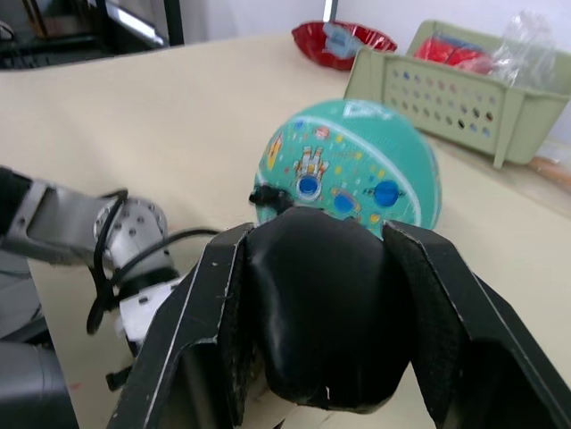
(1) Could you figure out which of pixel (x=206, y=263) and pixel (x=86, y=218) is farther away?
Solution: pixel (x=86, y=218)
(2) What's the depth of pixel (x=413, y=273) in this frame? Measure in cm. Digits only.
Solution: 7.5
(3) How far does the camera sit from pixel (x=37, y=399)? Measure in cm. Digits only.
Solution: 41.5
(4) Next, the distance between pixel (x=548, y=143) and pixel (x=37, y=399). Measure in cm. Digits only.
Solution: 80.2
